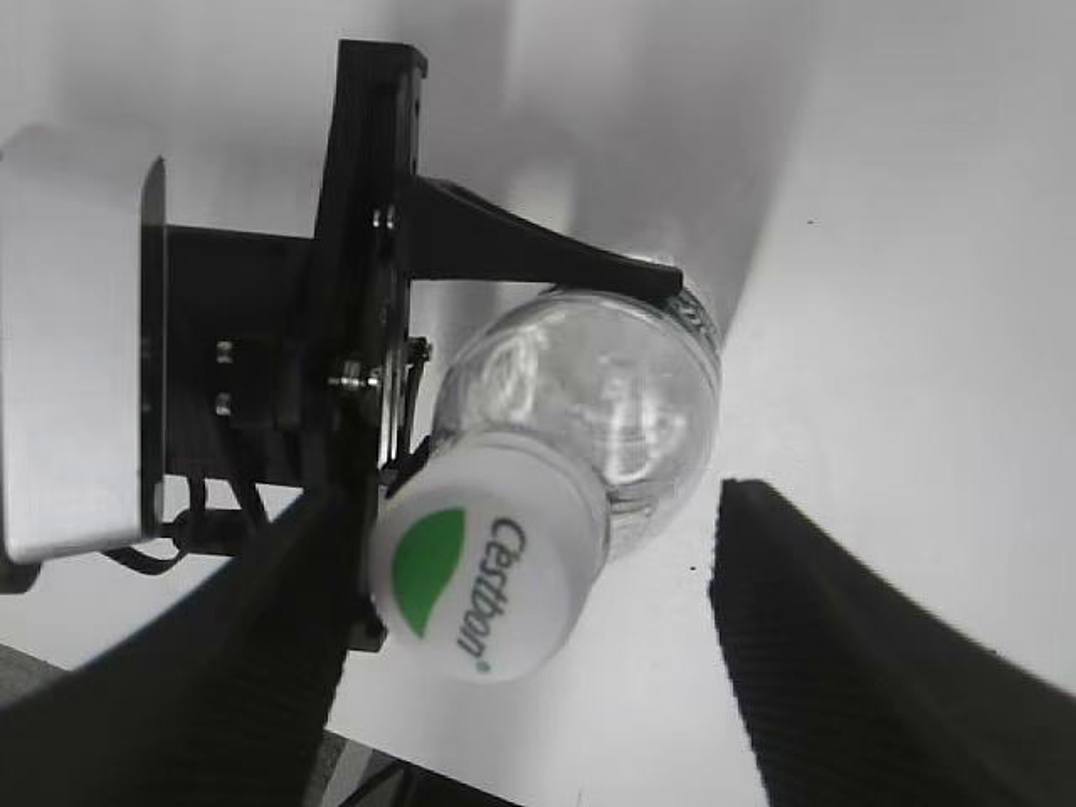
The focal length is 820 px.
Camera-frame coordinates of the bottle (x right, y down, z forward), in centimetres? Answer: (0.6, 0.6, 14.8)
